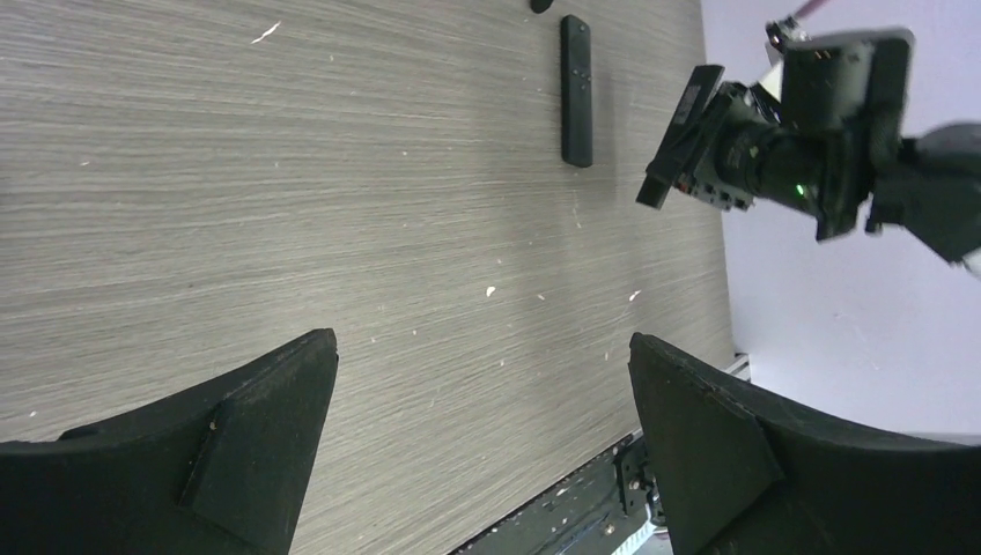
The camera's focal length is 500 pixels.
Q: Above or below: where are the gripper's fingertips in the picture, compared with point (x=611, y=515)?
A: above
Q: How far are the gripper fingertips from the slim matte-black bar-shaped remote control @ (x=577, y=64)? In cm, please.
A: 43.6 centimeters
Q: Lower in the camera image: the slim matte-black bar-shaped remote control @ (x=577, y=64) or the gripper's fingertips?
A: the gripper's fingertips
